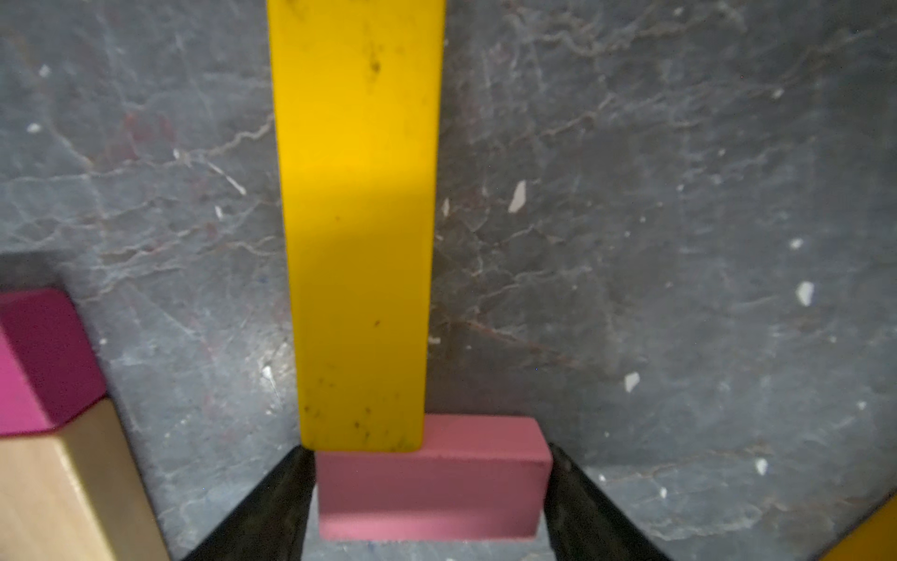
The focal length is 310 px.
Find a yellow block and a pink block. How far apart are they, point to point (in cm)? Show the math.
Yellow block: pixel (356, 53), depth ≈ 5.4 cm
Pink block: pixel (459, 489), depth ≈ 8.2 cm
Difference across the image ≈ 8.9 cm
Depth difference = 8.2 − 5.4 = 2.8 cm
Straight-line distance = √(difference across the image² + depth difference²) = √(8.9² + 2.8²) = 9.3 cm
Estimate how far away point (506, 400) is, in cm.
9.2
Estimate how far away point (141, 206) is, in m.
0.072
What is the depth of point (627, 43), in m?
0.067
